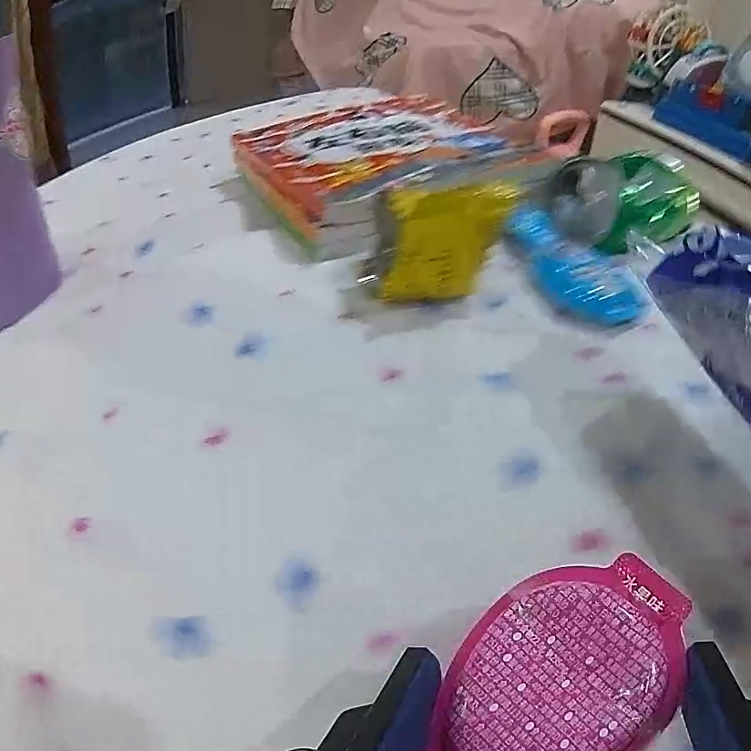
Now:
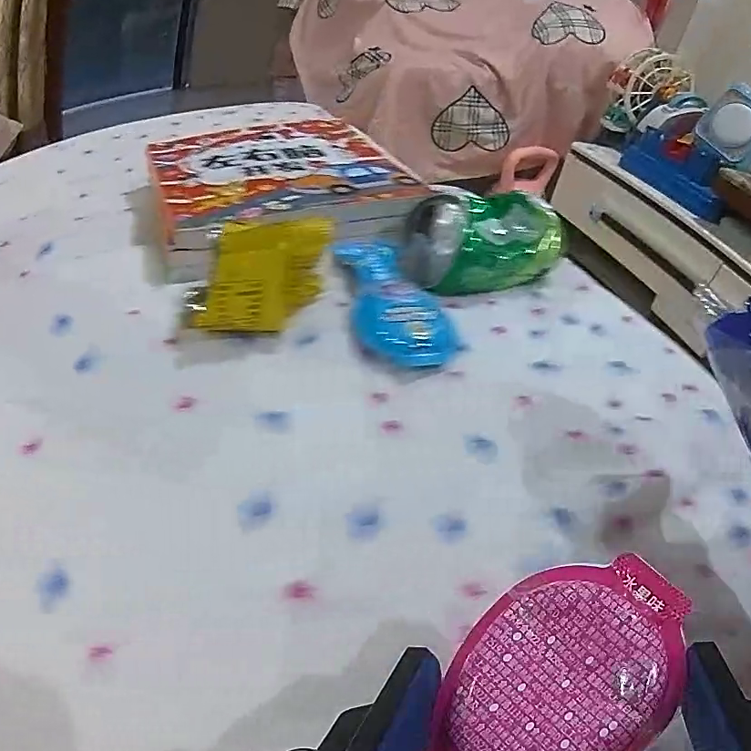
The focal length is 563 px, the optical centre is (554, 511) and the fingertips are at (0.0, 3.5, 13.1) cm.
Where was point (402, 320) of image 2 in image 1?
[587, 279]
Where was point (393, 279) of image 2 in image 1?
[559, 240]
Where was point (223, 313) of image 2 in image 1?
[411, 282]
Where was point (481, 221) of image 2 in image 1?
[628, 181]
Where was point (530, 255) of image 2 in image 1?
[676, 210]
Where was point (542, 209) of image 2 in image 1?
[666, 165]
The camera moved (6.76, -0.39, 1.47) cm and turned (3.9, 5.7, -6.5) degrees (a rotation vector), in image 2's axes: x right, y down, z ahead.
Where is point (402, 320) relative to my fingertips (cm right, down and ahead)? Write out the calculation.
In image 1: (587, 279)
Lens distortion: too large to triangulate
Estimated depth ≈ 22.6 cm
Right of the camera ≈ -6.5 cm
Down from the camera ≈ -8.2 cm
From the fingertips = (right, down, depth) - fingertips = (-6.5, -8.2, 22.6) - (0.0, 3.5, 13.1) = (-6.5, -11.7, 9.5) cm
Between the fingers? no
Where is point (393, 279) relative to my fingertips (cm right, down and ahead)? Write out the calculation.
In image 1: (559, 240)
Lens distortion: too large to triangulate
Estimated depth ≈ 24.9 cm
Right of the camera ≈ -7.8 cm
Down from the camera ≈ -11.3 cm
From the fingertips = (right, down, depth) - fingertips = (-7.8, -11.3, 24.9) - (0.0, 3.5, 13.1) = (-7.8, -14.8, 11.8) cm
Between the fingers? no
